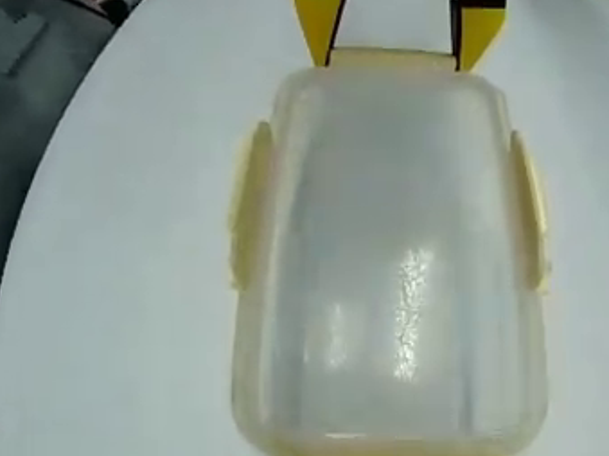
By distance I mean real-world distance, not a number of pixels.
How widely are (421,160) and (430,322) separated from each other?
92mm

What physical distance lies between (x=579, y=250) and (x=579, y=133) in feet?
0.417

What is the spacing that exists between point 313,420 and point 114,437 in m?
0.150

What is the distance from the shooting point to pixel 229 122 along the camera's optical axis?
29.4 cm

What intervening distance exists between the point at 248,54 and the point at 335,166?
18.6 cm

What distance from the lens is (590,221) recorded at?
0.244 metres

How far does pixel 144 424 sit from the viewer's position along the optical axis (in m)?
0.208

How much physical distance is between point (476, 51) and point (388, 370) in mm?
161

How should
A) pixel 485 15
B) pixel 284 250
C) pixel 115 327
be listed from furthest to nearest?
pixel 115 327, pixel 284 250, pixel 485 15

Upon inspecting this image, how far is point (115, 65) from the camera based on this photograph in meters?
0.345

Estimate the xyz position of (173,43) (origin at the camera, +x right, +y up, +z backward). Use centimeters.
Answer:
(-14.3, 19.4, -34.7)

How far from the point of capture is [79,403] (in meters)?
0.215

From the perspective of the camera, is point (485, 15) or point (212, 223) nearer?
point (485, 15)

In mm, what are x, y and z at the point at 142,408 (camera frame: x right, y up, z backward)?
(-111, -109, -212)

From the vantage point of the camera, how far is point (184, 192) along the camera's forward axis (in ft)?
0.889

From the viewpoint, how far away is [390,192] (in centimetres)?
20.2

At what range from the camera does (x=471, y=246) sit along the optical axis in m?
0.184

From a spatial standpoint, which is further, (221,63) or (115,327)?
(221,63)

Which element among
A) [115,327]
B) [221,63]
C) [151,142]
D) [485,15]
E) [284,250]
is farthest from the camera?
[221,63]

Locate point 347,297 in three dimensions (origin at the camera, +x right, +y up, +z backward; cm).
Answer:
(2.1, -3.4, -18.3)

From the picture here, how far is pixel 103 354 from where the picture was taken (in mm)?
228

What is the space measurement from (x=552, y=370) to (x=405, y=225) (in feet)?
0.481

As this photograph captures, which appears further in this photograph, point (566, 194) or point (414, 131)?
point (566, 194)
